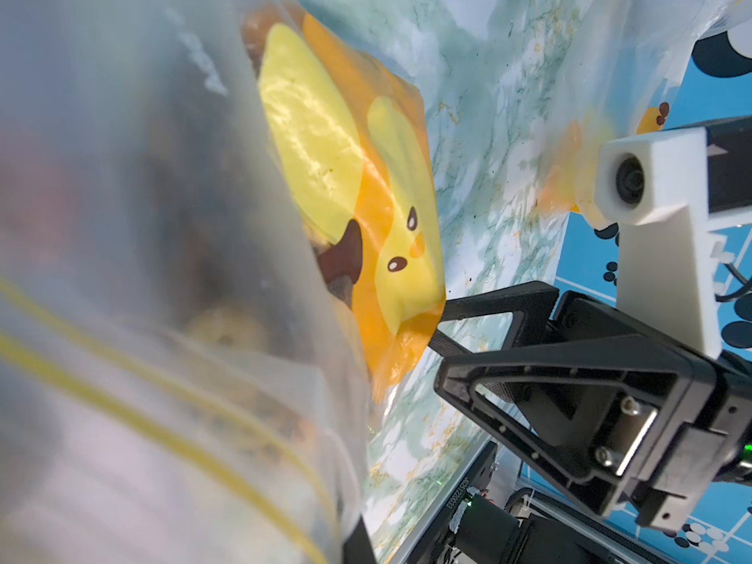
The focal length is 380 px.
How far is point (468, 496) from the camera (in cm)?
45.1
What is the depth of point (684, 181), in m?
0.143
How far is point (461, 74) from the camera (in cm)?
21.3
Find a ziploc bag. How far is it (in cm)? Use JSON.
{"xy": [343, 109], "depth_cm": 10.4}
